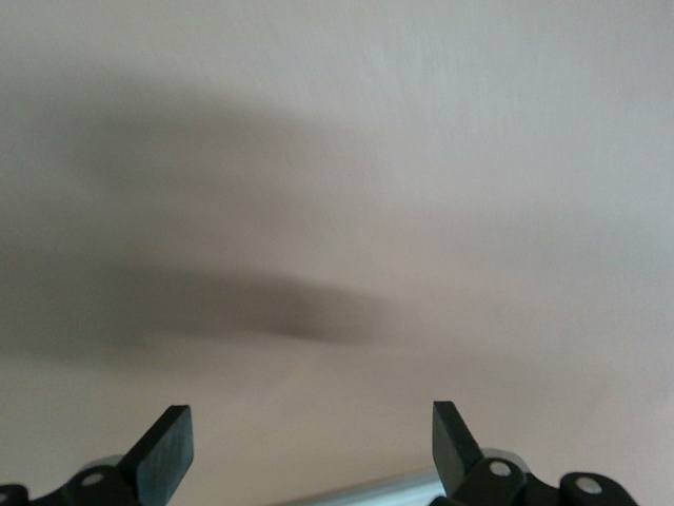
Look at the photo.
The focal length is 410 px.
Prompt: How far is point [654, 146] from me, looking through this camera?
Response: Around 20.9cm.

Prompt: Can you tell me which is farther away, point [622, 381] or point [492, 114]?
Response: Point [622, 381].

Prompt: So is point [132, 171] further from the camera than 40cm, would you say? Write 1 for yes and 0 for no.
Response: 0

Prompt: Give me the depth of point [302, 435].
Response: Around 25.8cm.

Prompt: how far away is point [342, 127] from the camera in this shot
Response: Around 18.9cm.

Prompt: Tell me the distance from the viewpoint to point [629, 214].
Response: Around 22.3cm.

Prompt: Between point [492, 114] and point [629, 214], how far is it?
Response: Around 10.2cm.

